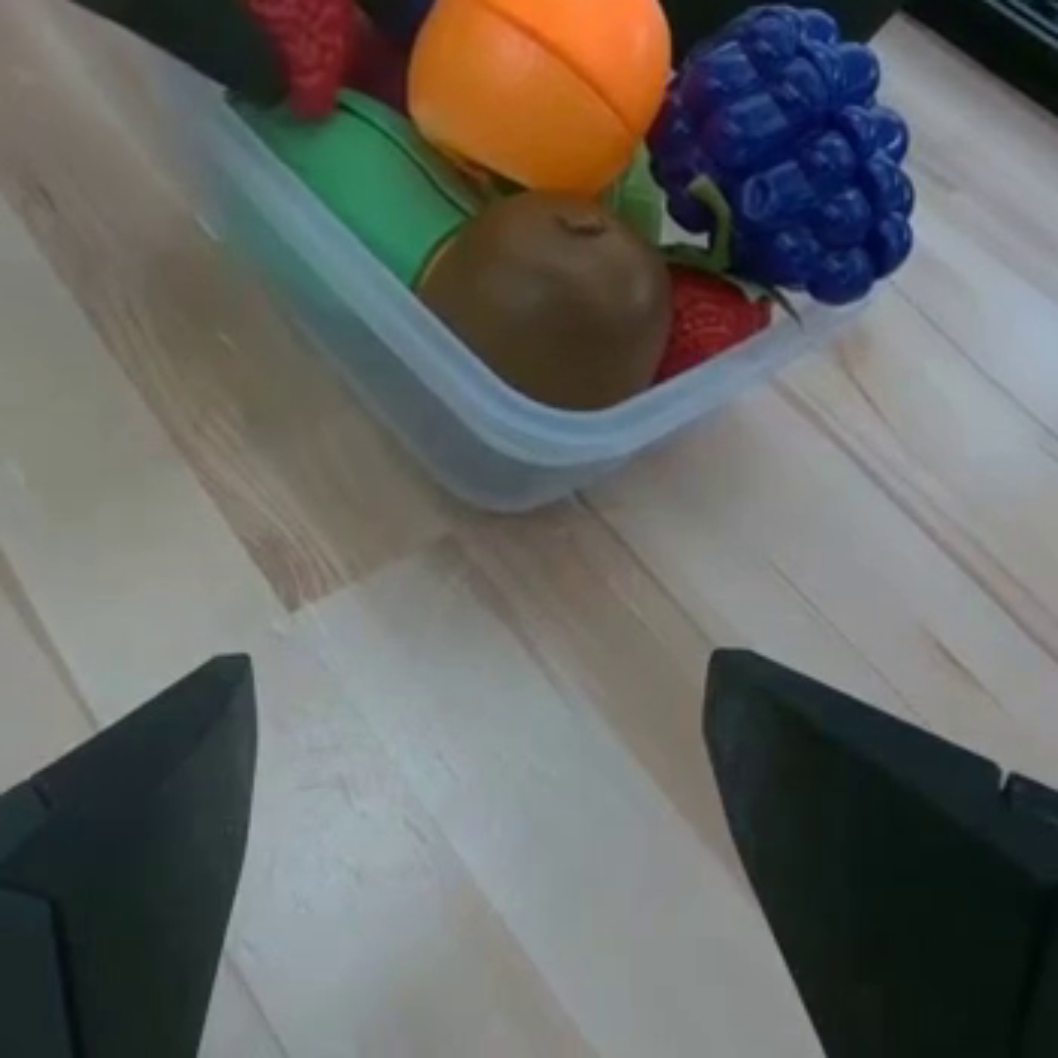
To be horizontally centred in the photo, the red strawberry at (309, 43) would need to move right.
In this picture, the brown kiwi is positioned, with respect to the red strawberry at (309, 43), to the right.
Since the smooth orange at (539, 74) won't move, the red strawberry at (309, 43) must go to the right in the image to meet it.
Vertical direction in the photo, the brown kiwi to the smooth orange at (539, 74): up.
Vertical direction in the photo, the red strawberry at (309, 43) to the brown kiwi: down.
